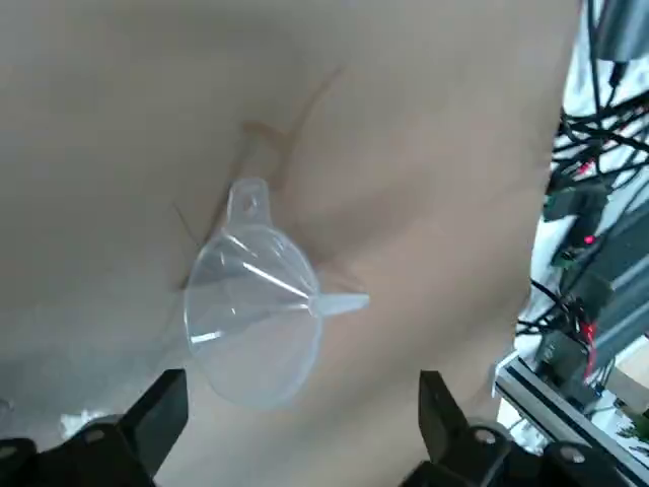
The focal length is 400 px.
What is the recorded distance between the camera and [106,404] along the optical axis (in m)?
0.228

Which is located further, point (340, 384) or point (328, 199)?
point (340, 384)

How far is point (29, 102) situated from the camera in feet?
0.468

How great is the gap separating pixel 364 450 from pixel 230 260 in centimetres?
32.7

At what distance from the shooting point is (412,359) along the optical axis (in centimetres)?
39.3

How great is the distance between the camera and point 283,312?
0.262 meters

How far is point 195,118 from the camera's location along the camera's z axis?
17.5cm

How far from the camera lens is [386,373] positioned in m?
0.380

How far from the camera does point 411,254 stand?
30.7 centimetres

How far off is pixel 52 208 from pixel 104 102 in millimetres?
50

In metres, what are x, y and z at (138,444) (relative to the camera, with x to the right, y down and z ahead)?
(-0.051, 0.053, 0.106)

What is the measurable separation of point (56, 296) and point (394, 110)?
0.202m

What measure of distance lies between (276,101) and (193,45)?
45 millimetres

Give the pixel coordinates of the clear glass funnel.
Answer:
(254, 304)

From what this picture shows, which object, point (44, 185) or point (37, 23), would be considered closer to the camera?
point (37, 23)

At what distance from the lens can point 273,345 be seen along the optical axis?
0.894 feet

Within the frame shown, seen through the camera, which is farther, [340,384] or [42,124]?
[340,384]

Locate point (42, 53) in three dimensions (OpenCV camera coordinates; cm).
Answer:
(-10.0, -6.9, 13.8)
